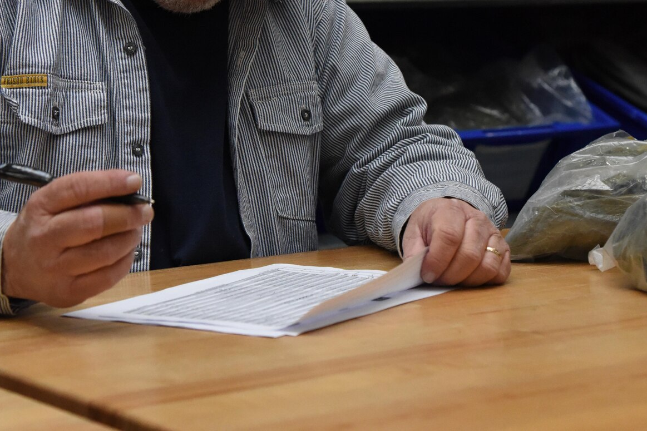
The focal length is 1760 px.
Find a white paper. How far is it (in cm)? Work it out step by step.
Location: (273, 298)
Edges: (67, 315), (447, 288)
Span in the image = √((447 − 67)² + (315 − 288)²) = 381 px
Physical span ≈ 30.9 cm
Depth = focal length × physical span ÷ span in the image = 1760 × 30.9 ÷ 381 = 142.7 cm
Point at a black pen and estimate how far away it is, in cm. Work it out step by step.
Location: (48, 178)
Edges: (0, 169), (152, 203)
Span in the image = √((152 − 0)² + (203 − 169)²) = 156 px
Physical span ≈ 11.9 cm
Depth = focal length × physical span ÷ span in the image = 1760 × 11.9 ÷ 156 = 134.3 cm
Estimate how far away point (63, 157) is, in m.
1.661
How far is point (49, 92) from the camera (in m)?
1.654
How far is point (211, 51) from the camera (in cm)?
178.8
